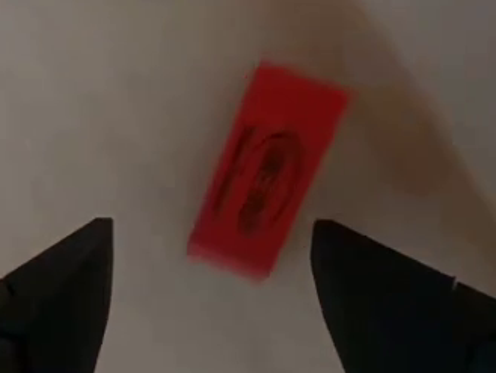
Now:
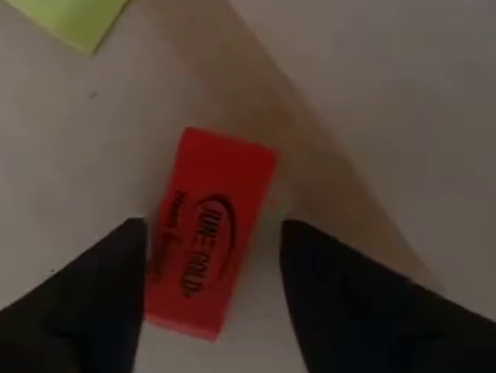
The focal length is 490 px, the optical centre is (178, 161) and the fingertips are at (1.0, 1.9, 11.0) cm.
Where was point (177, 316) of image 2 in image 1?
[229, 251]
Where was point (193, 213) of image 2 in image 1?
[259, 149]
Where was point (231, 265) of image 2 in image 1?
[291, 204]
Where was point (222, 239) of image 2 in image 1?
[284, 178]
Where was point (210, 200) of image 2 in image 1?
[276, 137]
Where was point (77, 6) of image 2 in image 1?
out of view
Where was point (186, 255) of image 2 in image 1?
[246, 191]
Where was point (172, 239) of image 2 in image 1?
[235, 173]
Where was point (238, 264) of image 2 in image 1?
[298, 205]
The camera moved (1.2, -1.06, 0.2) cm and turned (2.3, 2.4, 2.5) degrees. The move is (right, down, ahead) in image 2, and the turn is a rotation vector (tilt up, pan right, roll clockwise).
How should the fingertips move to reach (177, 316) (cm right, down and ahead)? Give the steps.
Match in image 1: (229, 251)
Lens distortion: small
Without the rotation = (229, 251) rotated by (-2.3, -2.4, -2.5) degrees = (213, 269)
Parallax in y = 269 - 316 = -47 px
Pixels from centre = 269 - 161 = 108 px
Depth = (focal length * move down - pixels from centre * move ahead) / parallax = (490 * (-1.06) - 108 * 0.2) / (-47) = (-519.4 - 21.6) / (-47) = -541 / (-47) = 11.5 cm
Right of the camera = (x - centre x) * depth / focal length = (177 - 178) * 11.5 / 490 = 0.0 cm
Down from the camera = (y - centre y) * depth / focal length = (316 - 161) * 11.5 / 490 = 3.6 cm
Offset = (right, down, depth) - fingertips = (0.0, 3.6, 11.5) - (1.0, 1.9, 11.0) = (-1.0, 1.7, 0.5) cm
Between the fingers? no
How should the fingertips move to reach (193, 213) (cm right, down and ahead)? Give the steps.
Match in image 1: (259, 149)
Lens distortion: small
Without the rotation = (259, 149) rotated by (-2.3, -2.4, -2.5) degrees = (238, 166)
Parallax in y = 166 - 213 = -47 px
Pixels from centre = 166 - 161 = 5 px
Depth = (focal length * move down - pixels from centre * move ahead) / parallax = (490 * (-1.06) - 5 * 0.2) / (-47) = (-519.4 - 1) / (-47) = -520.4 / (-47) = 11.1 cm
Right of the camera = (x - centre x) * depth / focal length = (193 - 178) * 11.1 / 490 = 0.3 cm
Down from the camera = (y - centre y) * depth / focal length = (213 - 161) * 11.1 / 490 = 1.2 cm
Offset = (right, down, depth) - fingertips = (0.3, 1.2, 11.1) - (1.0, 1.9, 11.0) = (-0.7, -0.7, 0.1) cm
Between the fingers? yes
